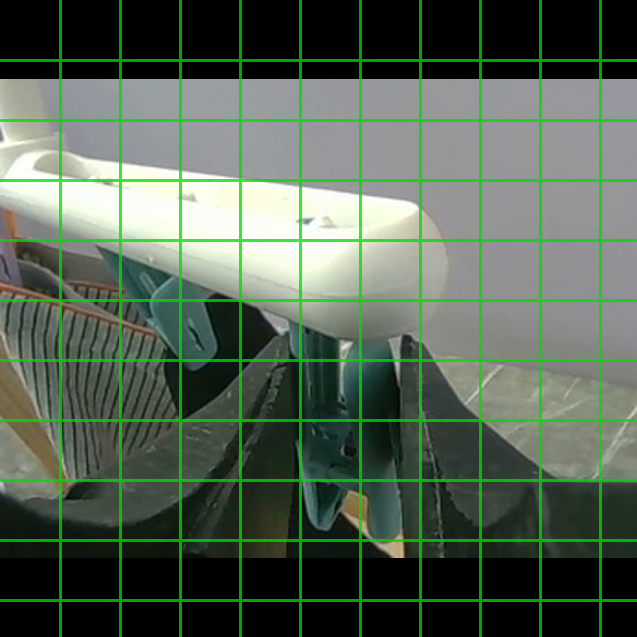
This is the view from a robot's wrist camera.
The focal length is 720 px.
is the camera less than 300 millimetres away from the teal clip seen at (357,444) yes
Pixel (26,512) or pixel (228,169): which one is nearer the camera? Should be pixel (26,512).
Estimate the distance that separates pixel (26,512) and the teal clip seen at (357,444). About 101 millimetres, straight-line.
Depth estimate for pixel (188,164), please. Approximately 783 millimetres.
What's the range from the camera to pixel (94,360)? I'd estimate 382 millimetres.
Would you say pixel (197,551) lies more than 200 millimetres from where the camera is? no
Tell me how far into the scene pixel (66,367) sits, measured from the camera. Looks like 386 millimetres.
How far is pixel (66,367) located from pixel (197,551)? Roughly 338 millimetres in a straight line.
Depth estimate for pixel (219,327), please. I'd say 247 millimetres.
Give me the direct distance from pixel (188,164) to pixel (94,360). It's about 444 millimetres.
